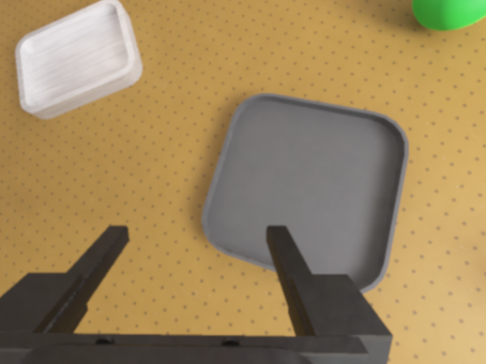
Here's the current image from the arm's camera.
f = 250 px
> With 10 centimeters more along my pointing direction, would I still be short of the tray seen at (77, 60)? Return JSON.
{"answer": true}
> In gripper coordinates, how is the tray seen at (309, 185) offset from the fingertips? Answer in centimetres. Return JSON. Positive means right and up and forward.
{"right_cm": 9.9, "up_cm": 0.0, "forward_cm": 9.4}
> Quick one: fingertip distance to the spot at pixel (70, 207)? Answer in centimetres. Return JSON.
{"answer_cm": 20.5}
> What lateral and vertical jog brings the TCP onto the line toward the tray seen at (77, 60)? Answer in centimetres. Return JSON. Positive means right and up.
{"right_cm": -17.5, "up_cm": 13.1}
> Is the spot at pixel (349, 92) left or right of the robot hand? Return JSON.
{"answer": "right"}
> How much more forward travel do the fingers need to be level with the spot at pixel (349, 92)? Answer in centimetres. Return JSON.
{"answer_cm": 13.5}
